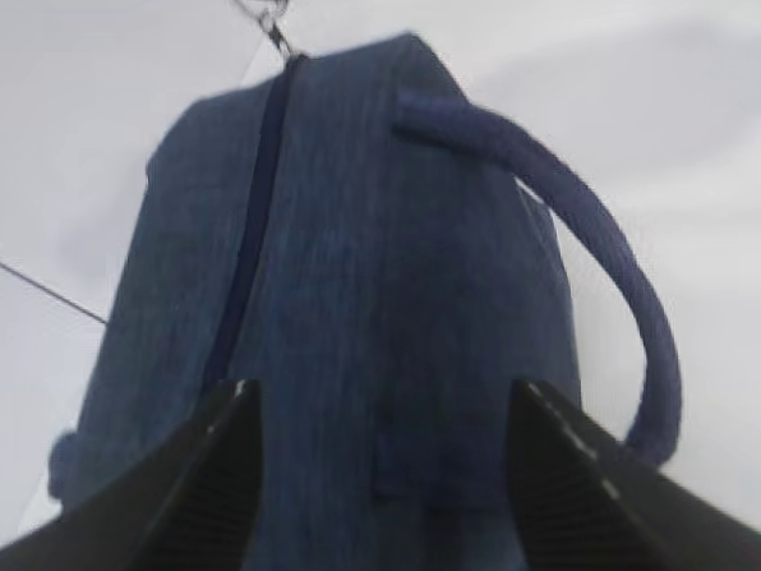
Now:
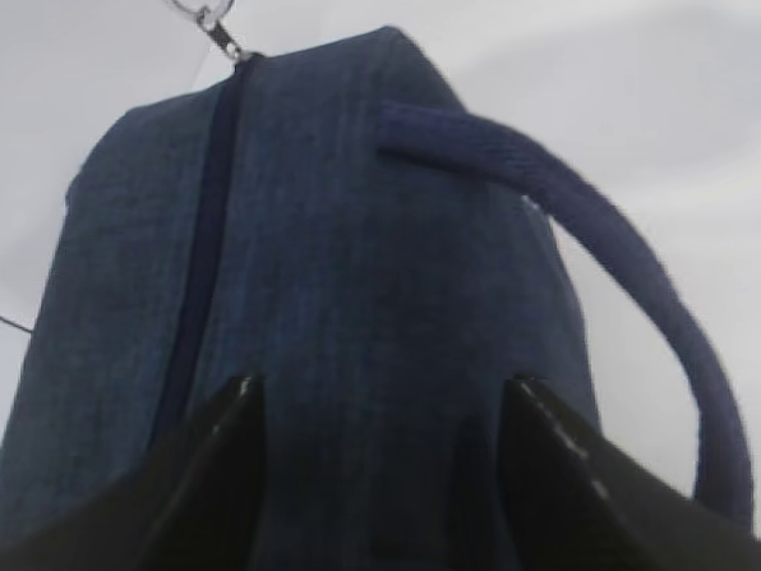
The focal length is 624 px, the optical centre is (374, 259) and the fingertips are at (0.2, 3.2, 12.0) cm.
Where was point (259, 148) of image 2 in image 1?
[302, 130]
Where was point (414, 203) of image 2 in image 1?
[420, 179]
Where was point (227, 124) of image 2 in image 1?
[278, 110]
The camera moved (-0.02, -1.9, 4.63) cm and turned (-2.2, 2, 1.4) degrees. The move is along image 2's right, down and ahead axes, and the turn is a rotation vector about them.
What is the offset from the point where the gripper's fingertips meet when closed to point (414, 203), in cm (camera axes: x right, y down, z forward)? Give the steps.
Match in image 1: (420, 179)
Lens distortion: small
With the camera's turn undone = (420, 179) rotated by (2.2, -2, -1.4) degrees = (396, 154)
Parallax in y = 154 − 203 = -49 px
Pixels from centre = 154 − 259 = -105 px
Depth = (focal length × move down − pixels from centre × move ahead) ÷ parallax = (624 × (-1.9) − (-105) × 4.63) ÷ (-49) = (-1185.6 − (-486.15)) ÷ (-49) = -699.45 ÷ (-49) = 14.3 cm
Right of the camera = (x − centre x) × depth ÷ focal length = (414 − 374) × 14.3 ÷ 624 = 0.9 cm
Down from the camera = (y − centre y) × depth ÷ focal length = (203 − 259) × 14.3 ÷ 624 = -1.3 cm
From the fingertips = (right, down, depth) − fingertips = (0.9, -1.3, 14.3) − (0.2, 3.2, 12.0) = (0.7, -4.5, 2.3) cm
If I closed now, would that point be between the fingertips? no
